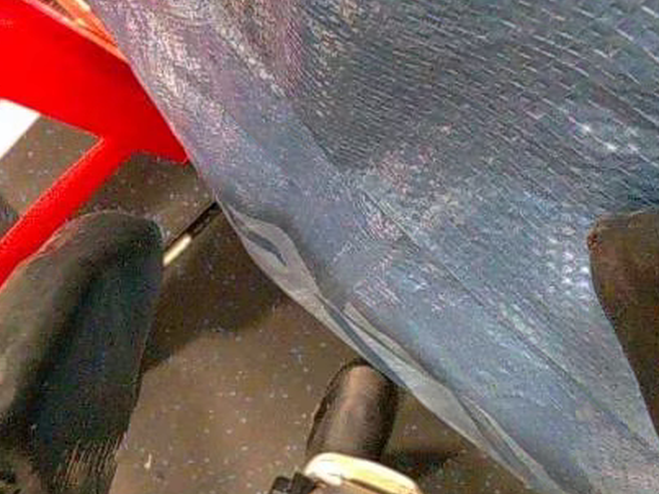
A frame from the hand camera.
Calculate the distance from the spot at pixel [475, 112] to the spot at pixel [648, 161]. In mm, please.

26

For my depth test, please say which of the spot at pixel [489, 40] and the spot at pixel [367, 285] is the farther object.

spot at pixel [367, 285]

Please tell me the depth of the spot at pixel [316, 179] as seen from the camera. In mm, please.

209

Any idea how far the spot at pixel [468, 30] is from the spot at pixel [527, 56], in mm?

8

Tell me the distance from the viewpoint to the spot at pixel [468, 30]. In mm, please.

88

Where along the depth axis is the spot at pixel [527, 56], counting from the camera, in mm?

88

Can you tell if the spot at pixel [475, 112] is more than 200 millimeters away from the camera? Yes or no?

no

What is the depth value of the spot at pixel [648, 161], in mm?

95

